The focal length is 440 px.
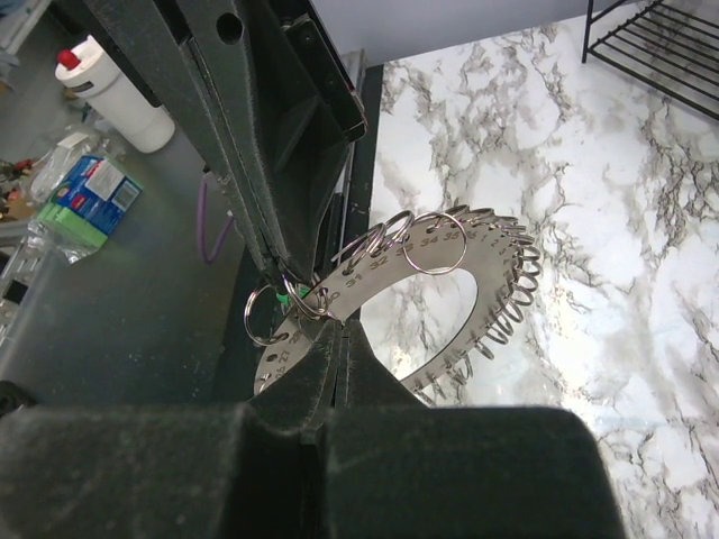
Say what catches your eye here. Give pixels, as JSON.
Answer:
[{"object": "green key", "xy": [284, 298]}, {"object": "keyring", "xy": [322, 313]}]

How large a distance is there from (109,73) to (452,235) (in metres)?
0.662

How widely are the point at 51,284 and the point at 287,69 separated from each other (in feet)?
2.201

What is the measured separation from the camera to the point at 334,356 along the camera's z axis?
0.108m

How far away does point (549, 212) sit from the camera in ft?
1.473

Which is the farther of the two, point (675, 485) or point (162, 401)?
point (162, 401)

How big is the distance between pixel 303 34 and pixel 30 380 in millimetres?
629

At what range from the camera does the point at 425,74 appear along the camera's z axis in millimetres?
615

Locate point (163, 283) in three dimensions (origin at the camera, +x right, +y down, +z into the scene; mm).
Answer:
(-262, 15, 579)

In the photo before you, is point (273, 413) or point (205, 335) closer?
point (273, 413)

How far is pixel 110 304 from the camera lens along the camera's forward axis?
1.942 ft

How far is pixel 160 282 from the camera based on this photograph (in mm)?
582

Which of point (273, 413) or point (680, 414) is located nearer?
point (273, 413)

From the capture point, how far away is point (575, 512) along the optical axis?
0.096 feet

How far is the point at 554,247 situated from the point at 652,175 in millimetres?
123

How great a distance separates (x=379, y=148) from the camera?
0.573 meters

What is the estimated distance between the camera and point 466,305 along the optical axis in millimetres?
429

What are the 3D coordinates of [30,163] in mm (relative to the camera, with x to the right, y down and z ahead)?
(-1369, -448, 1799)
